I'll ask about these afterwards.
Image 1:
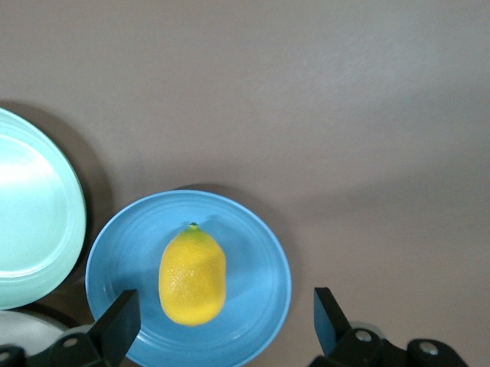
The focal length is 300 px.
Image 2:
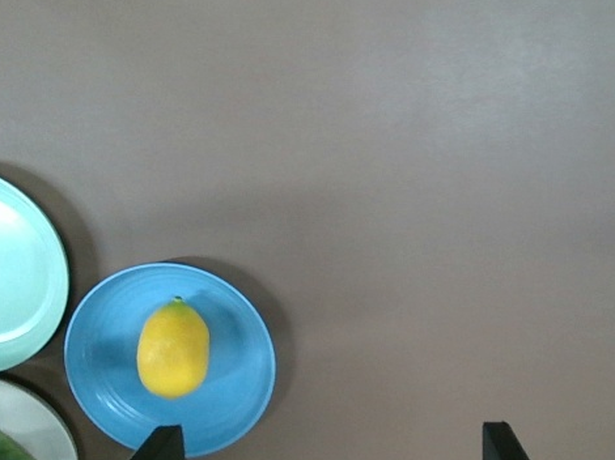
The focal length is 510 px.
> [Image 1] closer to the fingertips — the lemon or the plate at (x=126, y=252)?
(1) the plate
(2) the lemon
(2) the lemon
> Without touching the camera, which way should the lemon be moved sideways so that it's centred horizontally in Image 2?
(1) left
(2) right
(2) right
